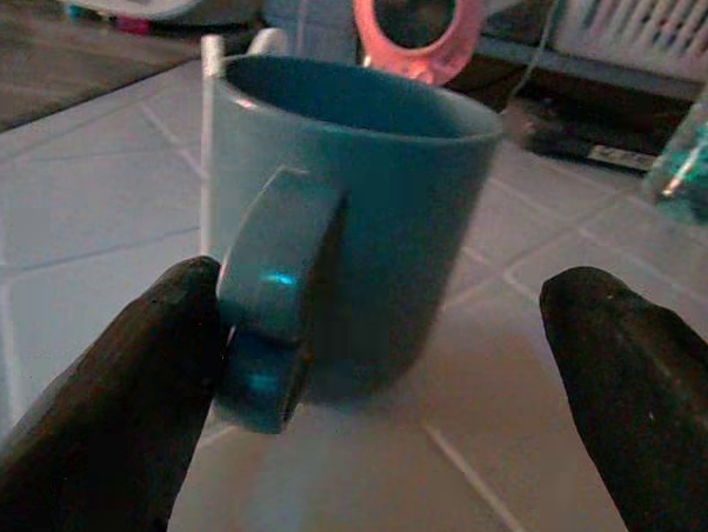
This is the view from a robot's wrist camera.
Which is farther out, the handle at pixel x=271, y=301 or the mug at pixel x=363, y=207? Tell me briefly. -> The mug sits farther back.
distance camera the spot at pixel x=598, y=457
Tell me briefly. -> It's 8.0 centimetres away.
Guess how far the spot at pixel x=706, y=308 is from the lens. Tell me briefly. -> The spot at pixel x=706, y=308 sits about 26.2 centimetres away.
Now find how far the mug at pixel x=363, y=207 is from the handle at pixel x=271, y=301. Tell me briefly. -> The distance is about 3.6 centimetres.
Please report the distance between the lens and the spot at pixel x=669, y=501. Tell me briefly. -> It's about 6.3 centimetres away.
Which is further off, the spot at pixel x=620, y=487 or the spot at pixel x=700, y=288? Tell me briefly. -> the spot at pixel x=700, y=288
